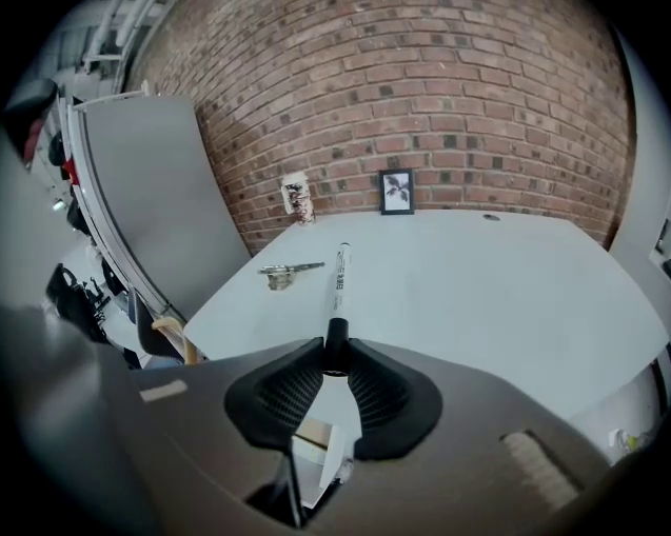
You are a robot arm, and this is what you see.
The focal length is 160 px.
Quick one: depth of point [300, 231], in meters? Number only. 0.535
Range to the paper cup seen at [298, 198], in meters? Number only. 0.496
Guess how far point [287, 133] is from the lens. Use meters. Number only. 0.455
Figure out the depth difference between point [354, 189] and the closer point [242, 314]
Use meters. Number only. 0.262
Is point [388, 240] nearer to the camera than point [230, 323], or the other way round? point [230, 323]
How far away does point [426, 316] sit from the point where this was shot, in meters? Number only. 0.197
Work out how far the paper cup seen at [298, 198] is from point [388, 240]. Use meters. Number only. 0.324
